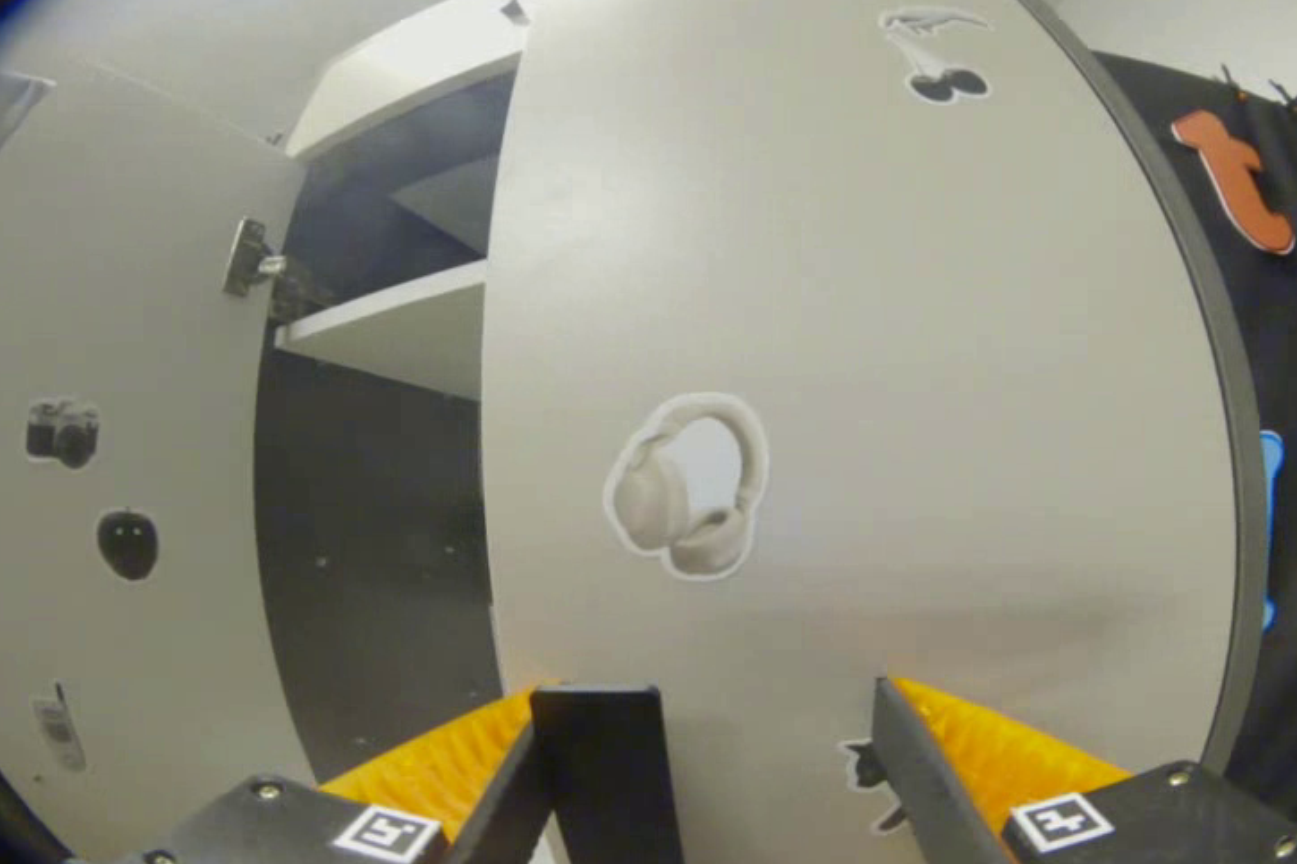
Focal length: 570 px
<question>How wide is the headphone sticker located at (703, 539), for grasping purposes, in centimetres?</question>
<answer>Around 4.4 cm</answer>
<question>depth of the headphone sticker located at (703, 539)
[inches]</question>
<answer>Around 6.4 in</answer>
